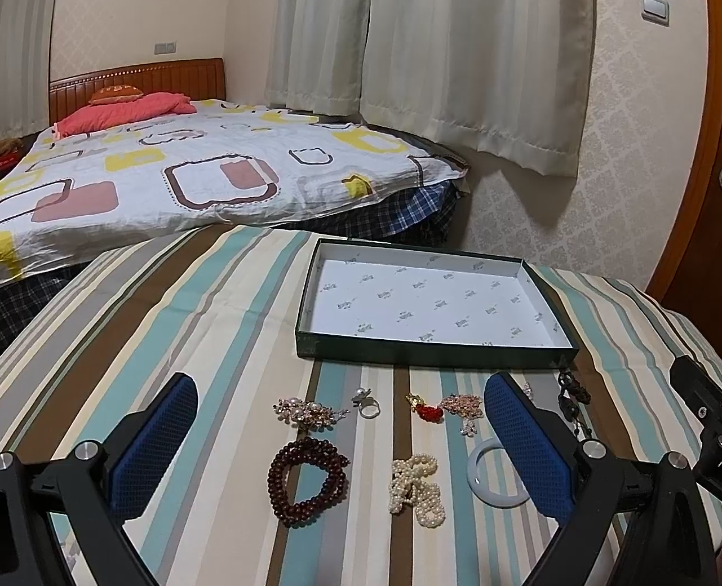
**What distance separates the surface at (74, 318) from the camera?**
33.3cm

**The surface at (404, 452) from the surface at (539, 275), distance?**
46.6cm

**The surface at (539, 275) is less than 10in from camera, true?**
No

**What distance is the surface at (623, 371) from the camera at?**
36.9cm

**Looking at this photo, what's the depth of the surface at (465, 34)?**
79.9cm

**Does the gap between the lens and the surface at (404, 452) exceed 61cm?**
No

